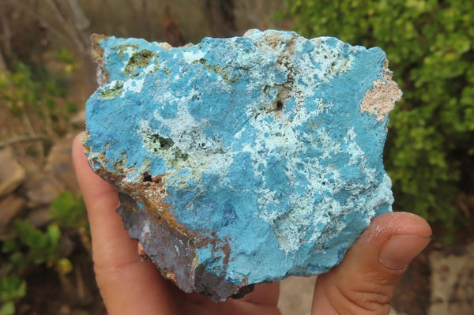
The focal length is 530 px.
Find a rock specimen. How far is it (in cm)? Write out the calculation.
Position in the image: (242, 153)
Endpoints: (85, 146), (381, 160)
Span in the image = sqrt((381 - 85)^2 + (160 - 146)^2) = 296 px
True span: about 8.4 cm
Depth = focal length * true span / span in the image = 530 * 8.4 / 296 = 15.0 cm
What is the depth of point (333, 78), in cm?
15.3
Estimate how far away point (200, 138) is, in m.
0.149
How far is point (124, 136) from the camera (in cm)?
14.8
